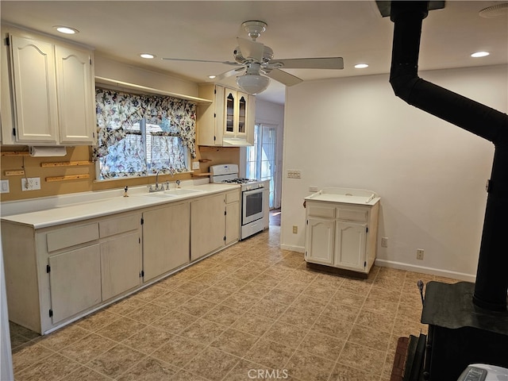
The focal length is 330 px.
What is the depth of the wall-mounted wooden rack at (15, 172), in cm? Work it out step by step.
Edges: (3, 173), (24, 172)
Real size ≈ 18.1 cm
Size in pixels = sqrt((24 - 3)^2 + (173 - 172)^2) = 21 px
Depth = focal length * real size / size in pixels = 330 * 18.1 / 21 = 284.4 cm
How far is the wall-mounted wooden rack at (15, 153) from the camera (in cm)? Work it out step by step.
Edges: (1, 153), (29, 153)
Real size ≈ 24.3 cm
Size in pixels = 29 - 1 = 28 px
Depth = focal length * real size / size in pixels = 330 * 24.3 / 28 = 286.4 cm
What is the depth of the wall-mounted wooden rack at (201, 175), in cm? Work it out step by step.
Edges: (191, 174), (211, 174)
Real size ≈ 30.9 cm
Size in pixels = 211 - 191 = 20 px
Depth = focal length * real size / size in pixels = 330 * 30.9 / 20 = 509.9 cm
